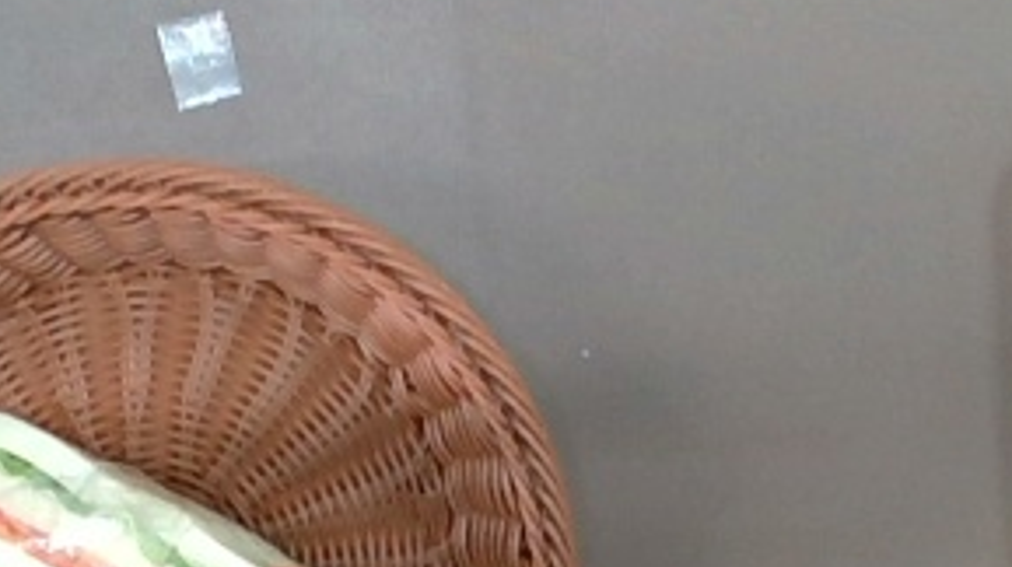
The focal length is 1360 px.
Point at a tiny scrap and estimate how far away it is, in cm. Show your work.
Position in the image: (197, 50)
Edges: (190, 19), (211, 104)
Size in pixels = sqrt((211 - 190)**2 + (104 - 19)**2) = 88 px
True size ~ 3.1 cm
Distance from the camera = focal length * true size / size in pixels = 1360 * 3.1 / 88 = 47.9 cm
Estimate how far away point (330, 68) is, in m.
0.488
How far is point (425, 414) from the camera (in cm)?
49.4
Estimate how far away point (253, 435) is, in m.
0.507
